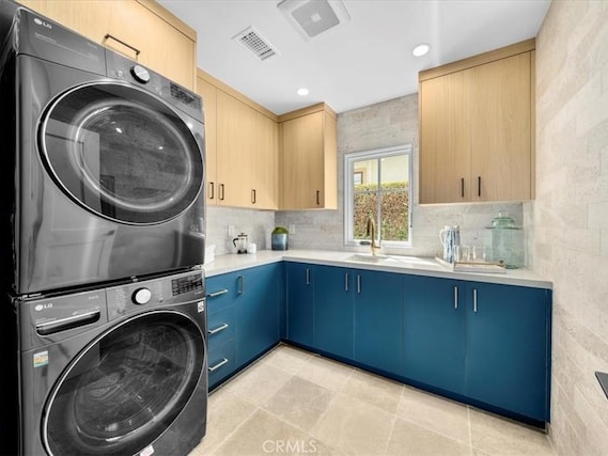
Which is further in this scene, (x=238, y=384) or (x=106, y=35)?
(x=238, y=384)

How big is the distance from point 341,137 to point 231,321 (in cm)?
225

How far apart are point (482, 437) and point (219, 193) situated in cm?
247

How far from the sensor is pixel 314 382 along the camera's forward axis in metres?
1.89

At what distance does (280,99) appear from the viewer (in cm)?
251

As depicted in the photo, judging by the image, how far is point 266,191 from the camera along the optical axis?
2727mm

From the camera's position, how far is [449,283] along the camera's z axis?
1.64 m

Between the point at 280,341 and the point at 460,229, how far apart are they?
202cm

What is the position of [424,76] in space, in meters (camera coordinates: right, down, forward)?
(0.98, -1.23, 1.94)

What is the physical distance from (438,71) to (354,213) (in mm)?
1495

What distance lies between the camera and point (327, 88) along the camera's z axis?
89.5 inches

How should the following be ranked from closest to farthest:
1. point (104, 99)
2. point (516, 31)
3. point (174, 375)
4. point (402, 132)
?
point (104, 99) < point (174, 375) < point (516, 31) < point (402, 132)

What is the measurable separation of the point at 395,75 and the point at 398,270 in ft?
5.35

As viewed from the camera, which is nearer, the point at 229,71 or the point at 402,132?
the point at 229,71

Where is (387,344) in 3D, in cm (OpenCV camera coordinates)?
(65, 90, 188)

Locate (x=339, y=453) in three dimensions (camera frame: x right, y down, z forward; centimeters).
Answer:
(19, 121, 131)

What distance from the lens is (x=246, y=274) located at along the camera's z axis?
2031 millimetres

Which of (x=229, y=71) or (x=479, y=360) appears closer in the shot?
(x=479, y=360)

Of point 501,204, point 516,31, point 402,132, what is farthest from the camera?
point 402,132

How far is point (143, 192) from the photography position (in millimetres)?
1054

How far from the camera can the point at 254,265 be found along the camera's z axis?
2.11 metres

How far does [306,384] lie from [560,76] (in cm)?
244

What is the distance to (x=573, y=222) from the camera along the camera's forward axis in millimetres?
1071
